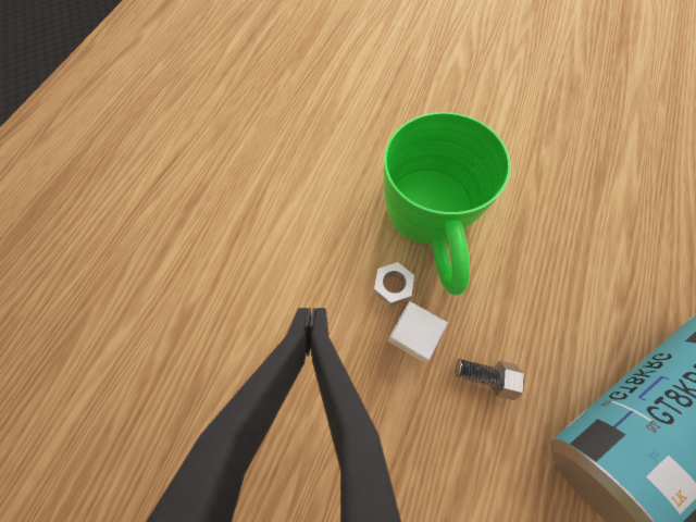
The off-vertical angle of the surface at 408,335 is 90°.
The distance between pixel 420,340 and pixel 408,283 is 0.042m.
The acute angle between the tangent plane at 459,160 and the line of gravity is 8°.
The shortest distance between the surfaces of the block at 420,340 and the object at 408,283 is 0.005m.
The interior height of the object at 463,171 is 0.053m.
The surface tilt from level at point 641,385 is 73°.
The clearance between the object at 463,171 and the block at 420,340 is 0.016m.
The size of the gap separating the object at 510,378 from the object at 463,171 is 0.041m.
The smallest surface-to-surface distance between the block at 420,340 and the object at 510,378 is 0.018m.
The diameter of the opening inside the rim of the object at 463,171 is 0.072m.
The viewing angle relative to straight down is 20°.
